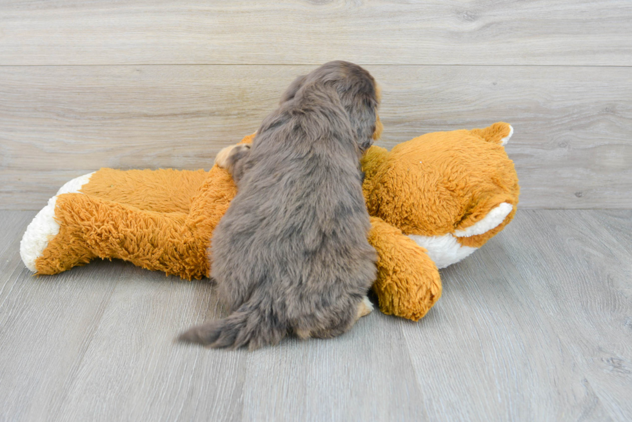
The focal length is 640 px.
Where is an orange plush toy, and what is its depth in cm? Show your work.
Position in the image: (399, 200)
Edge pixels: (24, 234), (515, 200)
Size in pixels = sqrt((515 - 24)**2 + (234 - 200)**2) = 492 px
Actual size ~ 58.7 cm
Distance from the camera = focal length * actual size / size in pixels = 640 * 58.7 / 492 = 76.4 cm
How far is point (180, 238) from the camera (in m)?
0.772
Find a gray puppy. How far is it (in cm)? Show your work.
Position in the image: (298, 216)
Edge pixels: (261, 345), (340, 61)
Size in pixels = sqrt((340 - 261)**2 + (345 - 61)**2) = 295 px
Actual size ~ 31.3 cm
Distance from the camera = focal length * actual size / size in pixels = 640 * 31.3 / 295 = 67.9 cm
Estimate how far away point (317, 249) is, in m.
0.669
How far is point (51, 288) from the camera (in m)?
0.782
